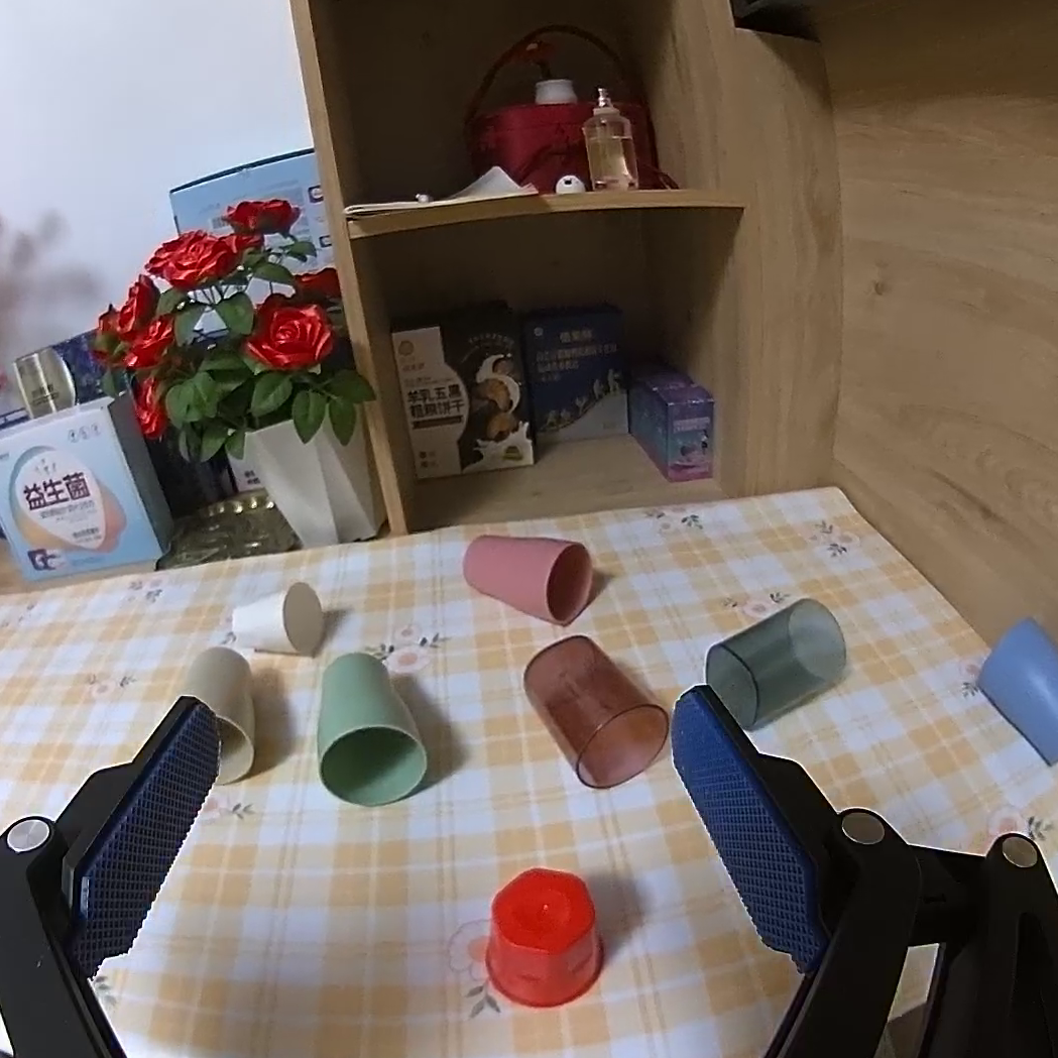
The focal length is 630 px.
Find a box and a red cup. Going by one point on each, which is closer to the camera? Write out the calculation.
Box: pixel (463, 387), depth ≈ 83.9 cm
Red cup: pixel (542, 961), depth ≈ 23.9 cm
Compare the depths: 23.9 < 83.9
Closer to the camera: red cup
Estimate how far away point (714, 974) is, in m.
0.252
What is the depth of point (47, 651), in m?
0.618
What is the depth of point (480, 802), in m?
0.392
